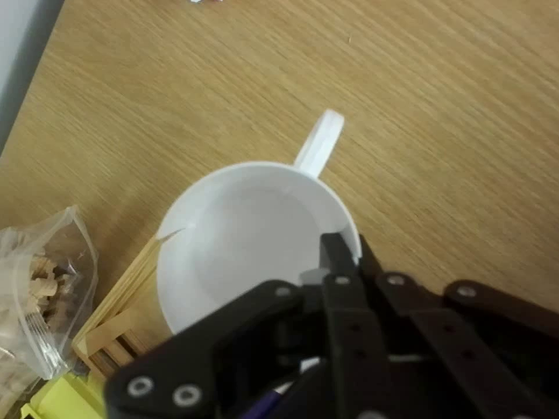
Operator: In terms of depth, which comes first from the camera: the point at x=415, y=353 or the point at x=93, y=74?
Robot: The point at x=415, y=353
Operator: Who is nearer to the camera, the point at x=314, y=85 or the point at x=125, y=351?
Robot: The point at x=314, y=85
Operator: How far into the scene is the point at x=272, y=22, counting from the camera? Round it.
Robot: 30 centimeters
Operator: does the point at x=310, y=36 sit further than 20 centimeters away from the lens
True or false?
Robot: True
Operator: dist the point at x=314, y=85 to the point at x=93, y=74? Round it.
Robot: 19 centimeters
